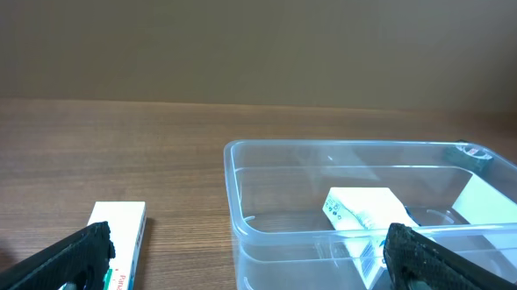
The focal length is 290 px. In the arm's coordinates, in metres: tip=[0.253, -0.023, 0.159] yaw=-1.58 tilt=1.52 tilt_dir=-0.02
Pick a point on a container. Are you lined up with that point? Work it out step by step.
Container: at (337, 143)
Spot straight below the gripper: below the picture
Gap right in the picture ~ 0.105 m
Gap up in the picture ~ 0.206 m
Picture right, in the arm's axes = (cos(yaw), sin(yaw)) = (cos(-1.58), sin(-1.58)) = (-0.009, -1.000)
Picture up, in the arm's axes = (-sin(yaw), cos(yaw)) = (1.000, -0.009)
Move = gap right * picture right + gap up * picture up = 0.105 * (-0.009, -1.000) + 0.206 * (1.000, -0.009) = (0.205, -0.107) m
Target = tip + move = (0.253, -0.023) + (0.205, -0.107) = (0.458, -0.130) m
Distance to move = sqrt(0.205**2 + (-0.107)**2) = 0.231 m
Lined up (within 0.02 m)? 0.231 >= 0.02, so no
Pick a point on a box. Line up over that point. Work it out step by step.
Box: at (119, 228)
Spot straight below the gripper: below the picture
Gap right in the picture ~ -0.112 m
Gap up in the picture ~ 0.131 m
Picture right, in the arm's axes = (cos(yaw), sin(yaw)) = (cos(-1.58), sin(-1.58)) = (-0.009, -1.000)
Picture up, in the arm's axes = (-sin(yaw), cos(yaw)) = (1.000, -0.009)
Move = gap right * picture right + gap up * picture up = -0.112 * (-0.009, -1.000) + 0.131 * (1.000, -0.009) = (0.132, 0.111) m
Target = tip + move = (0.253, -0.023) + (0.132, 0.111) = (0.385, 0.088) m
Distance to move = sqrt(0.132**2 + 0.111**2) = 0.172 m
Lined up to begin with (within 0.02 m)? 0.172 >= 0.02, so no
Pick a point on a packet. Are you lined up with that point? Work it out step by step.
Packet: at (363, 216)
Spot straight below the gripper: below the picture
Gap right in the picture ~ 0.125 m
Gap up in the picture ~ 0.139 m
Picture right, in the arm's axes = (cos(yaw), sin(yaw)) = (cos(-1.58), sin(-1.58)) = (-0.009, -1.000)
Picture up, in the arm's axes = (-sin(yaw), cos(yaw)) = (1.000, -0.009)
Move = gap right * picture right + gap up * picture up = 0.125 * (-0.009, -1.000) + 0.139 * (1.000, -0.009) = (0.138, -0.126) m
Target = tip + move = (0.253, -0.023) + (0.138, -0.126) = (0.391, -0.149) m
Distance to move = sqrt(0.138**2 + (-0.126)**2) = 0.187 m
Lined up (within 0.02 m)? 0.187 >= 0.02, so no
